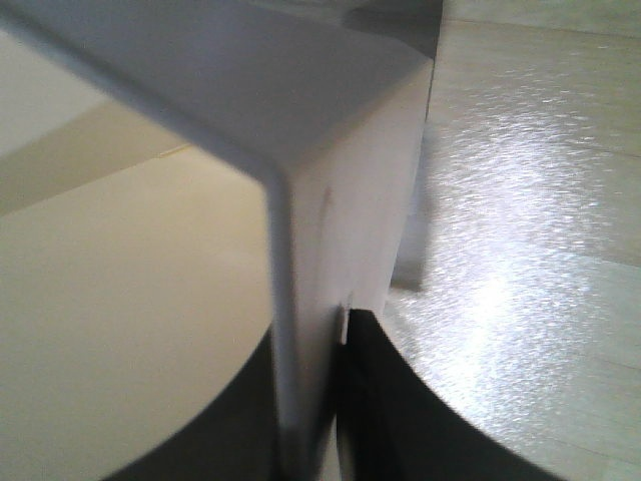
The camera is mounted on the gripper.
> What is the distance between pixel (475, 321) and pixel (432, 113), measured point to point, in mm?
about 286mm
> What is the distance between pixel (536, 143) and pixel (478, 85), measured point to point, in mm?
about 122mm
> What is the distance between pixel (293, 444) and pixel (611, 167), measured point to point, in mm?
about 636mm
